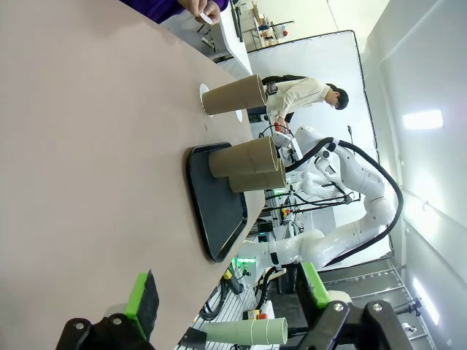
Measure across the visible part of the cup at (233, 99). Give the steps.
Actual span ~ 7.1 cm
Edges: (231, 83), (235, 110)
Span in the image = sqrt((235 - 231)**2 + (110 - 83)**2) = 27 px
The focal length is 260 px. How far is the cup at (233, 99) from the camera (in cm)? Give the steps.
Depth = focal length * actual span / span in the image = 260 * 7.1 / 27 = 68.4 cm
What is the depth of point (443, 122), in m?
2.211
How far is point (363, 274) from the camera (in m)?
3.404
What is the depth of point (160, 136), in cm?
45.8
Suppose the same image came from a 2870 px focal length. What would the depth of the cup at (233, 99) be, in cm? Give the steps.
Depth = focal length * actual span / span in the image = 2870 * 7.1 / 27 = 754.7 cm
